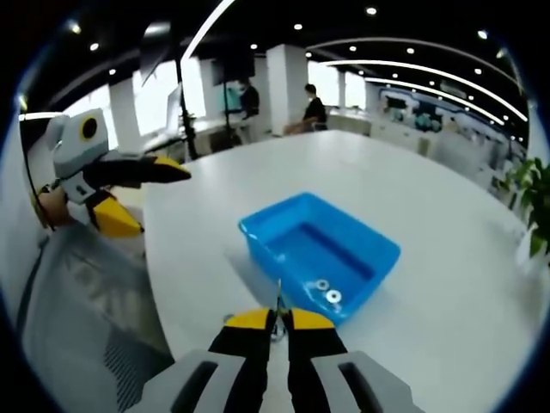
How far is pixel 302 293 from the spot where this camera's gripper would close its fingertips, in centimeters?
3.8

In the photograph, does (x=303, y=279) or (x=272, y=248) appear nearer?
(x=303, y=279)

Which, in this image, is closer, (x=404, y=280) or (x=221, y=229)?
(x=404, y=280)

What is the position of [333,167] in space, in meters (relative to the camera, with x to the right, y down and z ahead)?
(0.167, -0.155, 0.506)

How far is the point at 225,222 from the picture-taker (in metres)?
0.32

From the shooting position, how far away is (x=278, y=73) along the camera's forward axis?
9.262 ft

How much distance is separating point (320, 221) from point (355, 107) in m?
5.63

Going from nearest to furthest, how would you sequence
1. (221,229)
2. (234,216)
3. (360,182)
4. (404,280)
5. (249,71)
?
(404,280) → (221,229) → (234,216) → (360,182) → (249,71)

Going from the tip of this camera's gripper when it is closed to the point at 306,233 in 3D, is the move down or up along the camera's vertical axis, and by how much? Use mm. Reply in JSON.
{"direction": "up", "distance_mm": 40}

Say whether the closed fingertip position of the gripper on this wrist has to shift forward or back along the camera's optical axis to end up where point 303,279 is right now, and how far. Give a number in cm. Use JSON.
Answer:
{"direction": "forward", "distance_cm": 8.8}

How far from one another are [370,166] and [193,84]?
4.03 meters

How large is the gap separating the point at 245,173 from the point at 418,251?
45.6 centimetres

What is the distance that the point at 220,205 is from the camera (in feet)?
1.20

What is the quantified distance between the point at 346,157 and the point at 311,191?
308mm

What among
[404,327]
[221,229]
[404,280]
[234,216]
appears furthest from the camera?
[234,216]

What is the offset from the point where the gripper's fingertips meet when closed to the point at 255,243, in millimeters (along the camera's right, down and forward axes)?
(-29, -35, 81)

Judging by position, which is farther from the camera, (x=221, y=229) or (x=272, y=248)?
(x=221, y=229)

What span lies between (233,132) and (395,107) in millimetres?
4267

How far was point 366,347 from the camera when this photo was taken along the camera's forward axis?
0.14 metres

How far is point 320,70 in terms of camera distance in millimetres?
3616

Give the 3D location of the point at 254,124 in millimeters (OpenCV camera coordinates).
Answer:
(-283, -1196, 2055)

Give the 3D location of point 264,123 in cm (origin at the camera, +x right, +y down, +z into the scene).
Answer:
(-30.8, -226.0, 385.5)

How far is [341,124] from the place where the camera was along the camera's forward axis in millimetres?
2683

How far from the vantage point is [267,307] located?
187 millimetres

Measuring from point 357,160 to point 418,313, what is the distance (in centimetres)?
53.4

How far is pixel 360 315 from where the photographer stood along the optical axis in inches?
6.60

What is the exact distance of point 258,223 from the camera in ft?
0.81
